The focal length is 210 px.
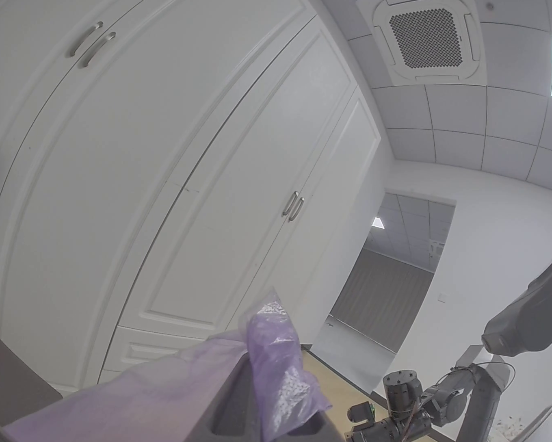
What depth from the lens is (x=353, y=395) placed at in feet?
5.168

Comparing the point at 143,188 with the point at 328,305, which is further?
the point at 328,305

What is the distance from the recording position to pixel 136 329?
0.500m

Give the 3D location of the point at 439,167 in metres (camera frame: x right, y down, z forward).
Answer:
(2.083, -0.734, 2.289)

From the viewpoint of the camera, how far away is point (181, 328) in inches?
23.78

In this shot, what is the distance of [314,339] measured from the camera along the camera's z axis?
94.83 inches

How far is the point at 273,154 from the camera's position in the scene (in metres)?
0.710

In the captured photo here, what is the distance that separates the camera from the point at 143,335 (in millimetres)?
517

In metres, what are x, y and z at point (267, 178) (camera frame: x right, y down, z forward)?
(-0.030, -0.145, 0.715)

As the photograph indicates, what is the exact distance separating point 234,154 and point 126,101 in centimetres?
32.5

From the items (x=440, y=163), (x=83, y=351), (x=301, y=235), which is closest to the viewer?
(x=83, y=351)

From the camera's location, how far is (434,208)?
3.131 metres

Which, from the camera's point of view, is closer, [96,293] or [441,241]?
[96,293]

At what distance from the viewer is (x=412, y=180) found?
97.78 inches

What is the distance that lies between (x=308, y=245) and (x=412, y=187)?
89.17 inches

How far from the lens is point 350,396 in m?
1.543

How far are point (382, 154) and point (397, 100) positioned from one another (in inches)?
27.63

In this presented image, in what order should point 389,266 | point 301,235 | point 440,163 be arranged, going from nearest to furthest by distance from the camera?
1. point 301,235
2. point 440,163
3. point 389,266

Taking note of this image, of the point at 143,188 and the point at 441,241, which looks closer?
the point at 143,188

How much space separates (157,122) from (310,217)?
26.55 inches

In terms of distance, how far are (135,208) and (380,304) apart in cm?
680.0

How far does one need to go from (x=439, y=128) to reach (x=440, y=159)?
1.665ft

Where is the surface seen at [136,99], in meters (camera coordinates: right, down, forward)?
(-0.322, -0.298, 0.405)
